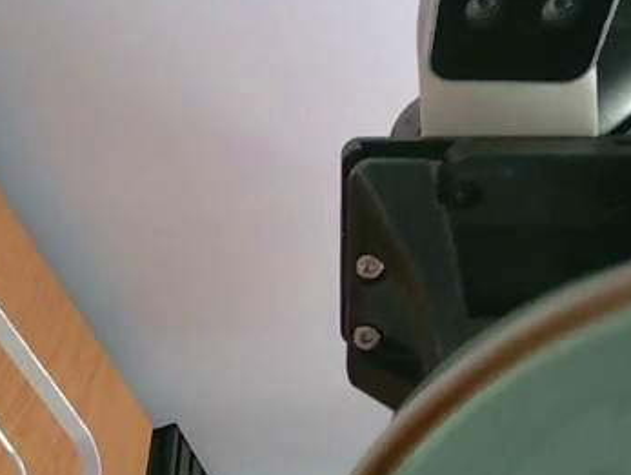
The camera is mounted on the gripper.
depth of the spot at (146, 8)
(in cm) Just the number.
64.2
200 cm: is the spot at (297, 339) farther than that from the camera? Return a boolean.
false
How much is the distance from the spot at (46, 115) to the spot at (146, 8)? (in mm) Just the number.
136
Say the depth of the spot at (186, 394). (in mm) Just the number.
789
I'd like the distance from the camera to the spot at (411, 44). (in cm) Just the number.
68.4
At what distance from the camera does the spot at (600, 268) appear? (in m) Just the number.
0.202
